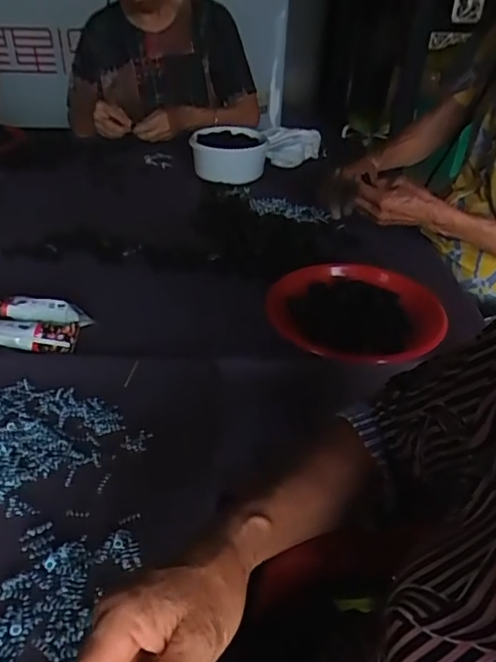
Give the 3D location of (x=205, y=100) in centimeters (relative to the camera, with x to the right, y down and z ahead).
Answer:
(-11.6, -62.5, 149.0)

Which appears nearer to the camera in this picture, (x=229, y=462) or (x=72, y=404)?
(x=72, y=404)

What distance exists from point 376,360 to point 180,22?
3.211 feet

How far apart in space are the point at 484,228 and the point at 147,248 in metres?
0.51

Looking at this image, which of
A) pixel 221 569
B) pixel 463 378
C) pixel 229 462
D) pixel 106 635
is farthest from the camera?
pixel 229 462

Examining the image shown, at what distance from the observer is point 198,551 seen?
29.3 centimetres

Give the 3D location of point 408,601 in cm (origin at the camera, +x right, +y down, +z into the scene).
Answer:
(7.6, 12.8, 25.7)

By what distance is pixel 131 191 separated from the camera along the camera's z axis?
3.974 feet

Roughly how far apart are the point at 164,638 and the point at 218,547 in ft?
0.17

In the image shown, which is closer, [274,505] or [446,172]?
[274,505]

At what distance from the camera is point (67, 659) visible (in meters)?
0.37

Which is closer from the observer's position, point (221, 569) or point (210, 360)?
point (221, 569)

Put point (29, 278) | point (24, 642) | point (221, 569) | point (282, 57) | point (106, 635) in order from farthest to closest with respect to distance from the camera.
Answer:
1. point (282, 57)
2. point (29, 278)
3. point (24, 642)
4. point (221, 569)
5. point (106, 635)

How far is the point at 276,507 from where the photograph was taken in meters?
0.34

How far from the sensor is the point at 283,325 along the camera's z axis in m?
0.72

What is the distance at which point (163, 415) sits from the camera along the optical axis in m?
0.64

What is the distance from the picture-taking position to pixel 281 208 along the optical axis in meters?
1.01

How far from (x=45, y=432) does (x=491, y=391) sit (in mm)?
414

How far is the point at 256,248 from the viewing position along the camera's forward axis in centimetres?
88.0

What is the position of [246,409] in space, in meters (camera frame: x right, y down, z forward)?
(-0.002, 0.099, 0.690)

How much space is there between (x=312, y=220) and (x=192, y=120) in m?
0.49

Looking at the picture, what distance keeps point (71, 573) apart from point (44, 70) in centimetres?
263.3

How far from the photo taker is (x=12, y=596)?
402 mm
